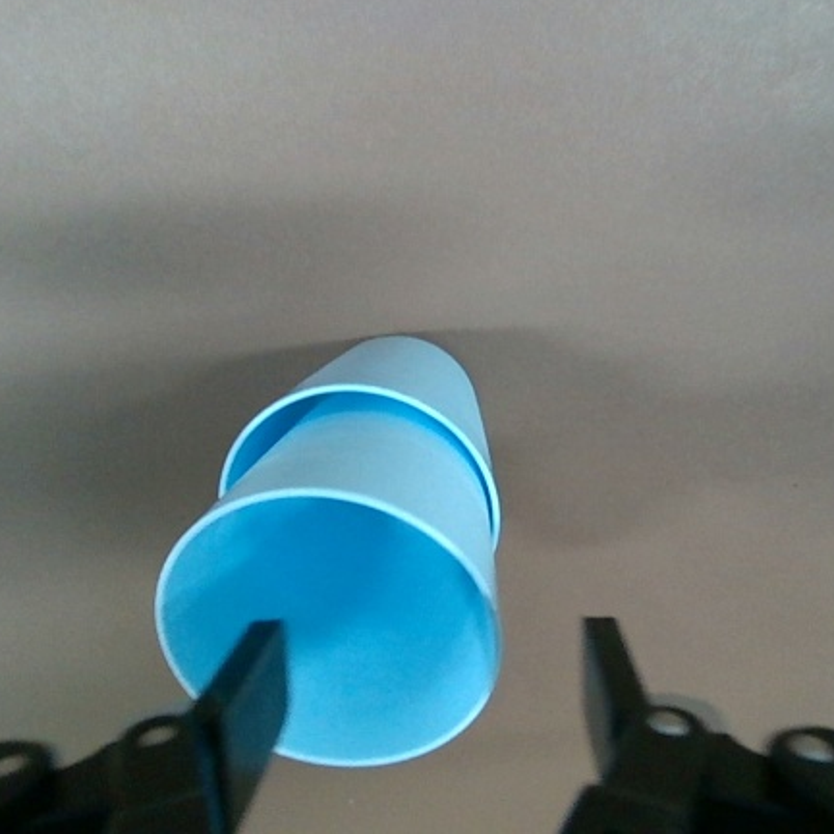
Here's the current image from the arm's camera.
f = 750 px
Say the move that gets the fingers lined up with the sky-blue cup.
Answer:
Left 0.028 m, up 0.008 m
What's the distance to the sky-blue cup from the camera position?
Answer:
0.216 m
